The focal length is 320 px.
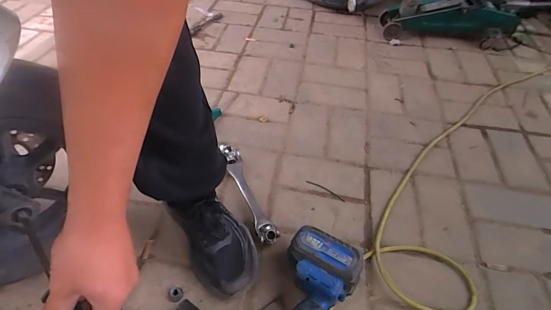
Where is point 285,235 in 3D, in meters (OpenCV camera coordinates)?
(0.019, 0.150, 0.597)

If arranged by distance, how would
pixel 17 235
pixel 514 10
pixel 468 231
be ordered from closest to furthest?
pixel 17 235 < pixel 468 231 < pixel 514 10

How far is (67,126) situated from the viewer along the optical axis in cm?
24.5

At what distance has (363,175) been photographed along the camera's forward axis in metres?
0.702

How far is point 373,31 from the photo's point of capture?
111.9 centimetres

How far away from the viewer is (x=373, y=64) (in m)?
1.058

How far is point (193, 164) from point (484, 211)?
0.782 metres

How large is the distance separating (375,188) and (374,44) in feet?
2.069

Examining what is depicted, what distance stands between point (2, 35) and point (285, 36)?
2.857 feet

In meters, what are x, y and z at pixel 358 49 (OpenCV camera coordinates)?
(0.272, -0.344, 1.046)

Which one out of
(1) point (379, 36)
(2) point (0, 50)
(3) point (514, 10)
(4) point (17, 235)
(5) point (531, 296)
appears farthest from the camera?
(1) point (379, 36)

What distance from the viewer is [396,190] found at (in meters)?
0.664

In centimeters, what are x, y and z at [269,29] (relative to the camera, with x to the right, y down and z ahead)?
(-2.2, -44.4, 113.0)

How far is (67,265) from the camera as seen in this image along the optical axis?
0.267 m

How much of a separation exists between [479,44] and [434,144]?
52.8cm

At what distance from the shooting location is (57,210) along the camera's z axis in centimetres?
51.8

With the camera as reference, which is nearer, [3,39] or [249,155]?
[3,39]

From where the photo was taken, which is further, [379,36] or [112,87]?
[379,36]

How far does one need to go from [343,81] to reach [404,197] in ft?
1.353

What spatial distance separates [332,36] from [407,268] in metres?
0.796

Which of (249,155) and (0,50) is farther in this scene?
(249,155)

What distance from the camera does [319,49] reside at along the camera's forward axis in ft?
3.544

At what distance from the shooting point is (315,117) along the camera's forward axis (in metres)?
0.816
